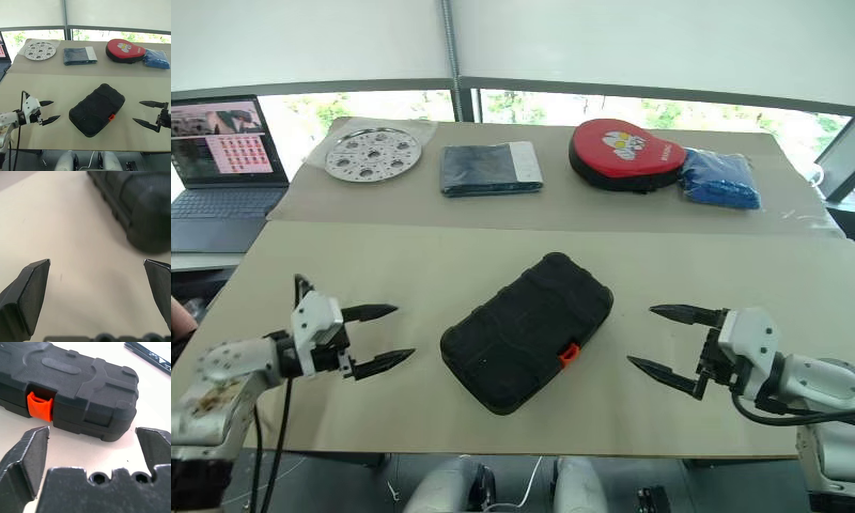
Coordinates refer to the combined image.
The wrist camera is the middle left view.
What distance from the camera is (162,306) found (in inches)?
3.09

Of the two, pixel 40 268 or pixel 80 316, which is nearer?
pixel 40 268

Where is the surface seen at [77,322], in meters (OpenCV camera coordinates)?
(-0.006, 0.049, 0.103)

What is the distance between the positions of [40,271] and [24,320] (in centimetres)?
2.7

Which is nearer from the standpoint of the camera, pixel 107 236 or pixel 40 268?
pixel 40 268

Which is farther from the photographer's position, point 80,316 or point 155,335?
point 80,316

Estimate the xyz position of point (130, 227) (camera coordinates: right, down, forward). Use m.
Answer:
(0.046, -0.031, 0.145)

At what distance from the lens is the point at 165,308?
75 mm

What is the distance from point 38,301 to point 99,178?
18.3cm

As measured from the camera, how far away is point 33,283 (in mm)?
70

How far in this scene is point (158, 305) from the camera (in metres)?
0.08

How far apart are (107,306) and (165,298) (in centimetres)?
4.8

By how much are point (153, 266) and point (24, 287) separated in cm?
7.7

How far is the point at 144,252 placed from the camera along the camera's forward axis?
0.478ft

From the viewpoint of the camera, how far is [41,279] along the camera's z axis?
8.3cm

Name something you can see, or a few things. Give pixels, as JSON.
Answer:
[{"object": "case", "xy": [150, 203]}]

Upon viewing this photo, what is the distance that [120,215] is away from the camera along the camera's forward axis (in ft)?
0.51

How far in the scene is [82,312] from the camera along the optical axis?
0.11 meters
